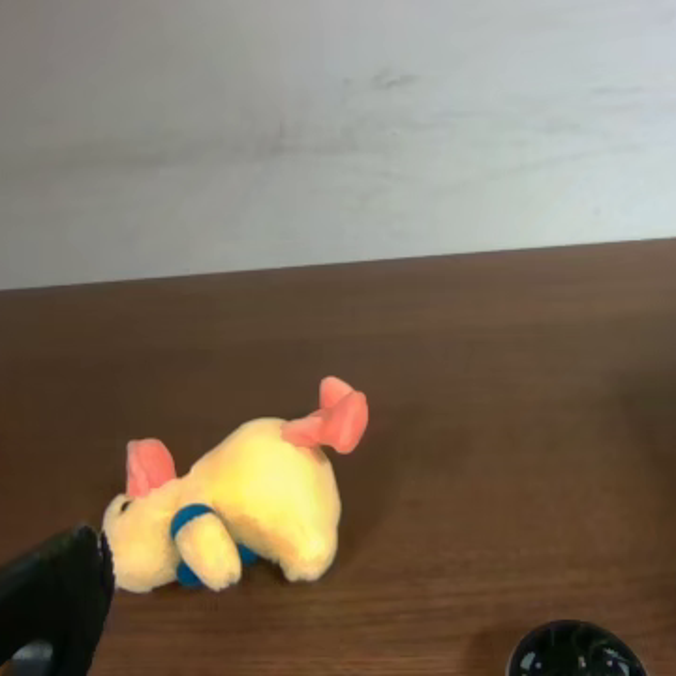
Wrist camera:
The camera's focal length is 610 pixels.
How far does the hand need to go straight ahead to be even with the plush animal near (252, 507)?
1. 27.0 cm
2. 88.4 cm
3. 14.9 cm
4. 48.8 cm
3
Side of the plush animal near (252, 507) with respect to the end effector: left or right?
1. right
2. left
2
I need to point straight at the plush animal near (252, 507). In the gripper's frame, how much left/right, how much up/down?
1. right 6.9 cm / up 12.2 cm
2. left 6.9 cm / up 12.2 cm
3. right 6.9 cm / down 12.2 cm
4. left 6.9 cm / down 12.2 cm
4
